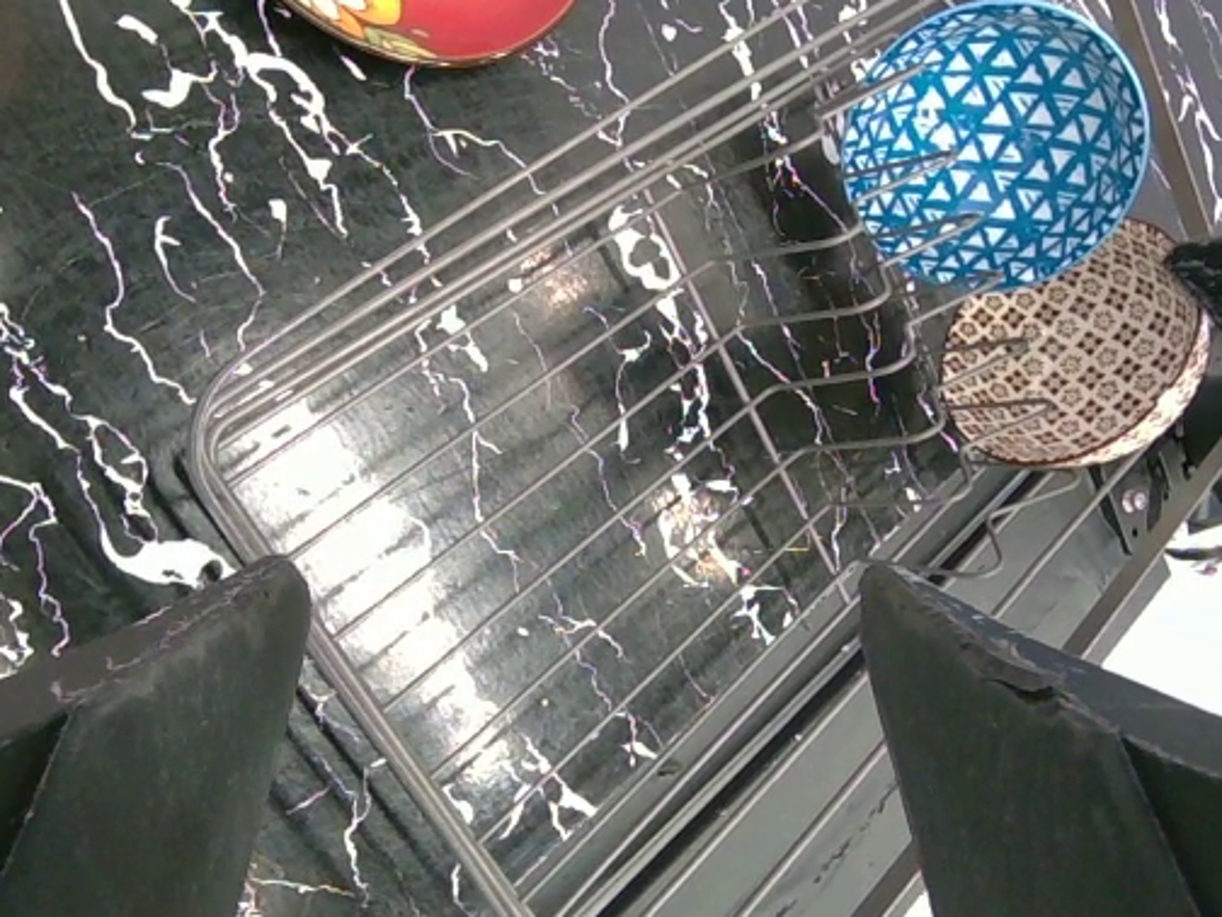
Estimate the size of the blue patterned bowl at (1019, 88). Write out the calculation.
Real size: about 11.4 cm
Edges: (933, 17), (1060, 271)
Size in pixels = sqrt((1060 - 933)^2 + (271 - 17)^2) = 284 px
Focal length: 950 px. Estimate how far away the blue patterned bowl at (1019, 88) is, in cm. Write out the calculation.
Distance = focal length * real size / size in pixels = 950 * 11.4 / 284 = 38.1 cm
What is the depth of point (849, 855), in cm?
44.7
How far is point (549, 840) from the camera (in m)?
0.370
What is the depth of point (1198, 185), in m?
0.624
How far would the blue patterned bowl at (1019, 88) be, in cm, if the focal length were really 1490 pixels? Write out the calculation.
Distance = focal length * real size / size in pixels = 1490 * 11.4 / 284 = 59.8 cm
